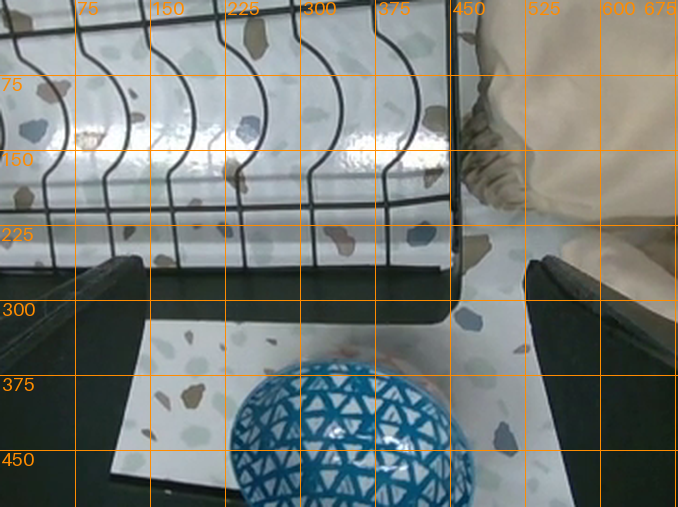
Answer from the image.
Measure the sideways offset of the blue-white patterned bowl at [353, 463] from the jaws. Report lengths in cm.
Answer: right by 0.9
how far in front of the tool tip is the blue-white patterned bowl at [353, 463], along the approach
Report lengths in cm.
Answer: 5.3
